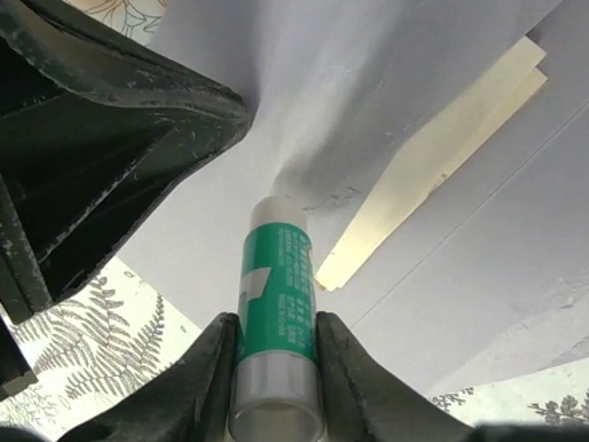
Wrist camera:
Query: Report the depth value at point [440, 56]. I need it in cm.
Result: Approximately 15.5 centimetres.
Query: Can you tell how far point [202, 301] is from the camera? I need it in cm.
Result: Approximately 22.2 centimetres.
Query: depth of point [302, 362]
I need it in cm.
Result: Approximately 11.8 centimetres.
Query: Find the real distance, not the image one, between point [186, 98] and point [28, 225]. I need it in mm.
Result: Approximately 48 millimetres.
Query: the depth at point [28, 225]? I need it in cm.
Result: Approximately 12.5 centimetres.
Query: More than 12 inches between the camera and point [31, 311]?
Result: No.
